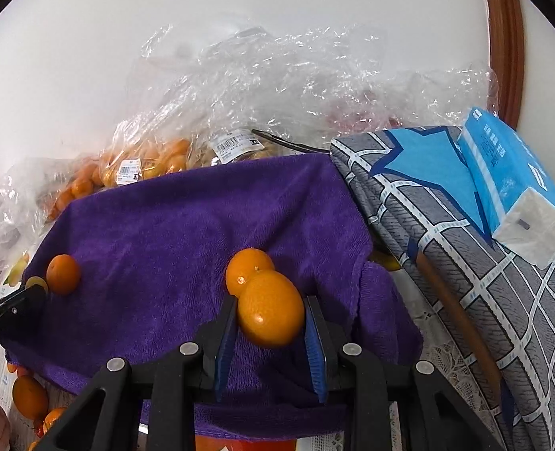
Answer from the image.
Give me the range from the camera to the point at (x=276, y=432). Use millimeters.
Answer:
About 77 mm
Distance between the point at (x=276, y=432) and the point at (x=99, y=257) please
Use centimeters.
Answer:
About 23 cm
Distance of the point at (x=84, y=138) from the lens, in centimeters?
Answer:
About 35 cm
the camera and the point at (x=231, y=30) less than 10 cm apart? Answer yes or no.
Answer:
No
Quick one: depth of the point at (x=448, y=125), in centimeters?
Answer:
About 24 cm
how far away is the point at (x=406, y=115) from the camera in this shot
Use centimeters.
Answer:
About 28 cm
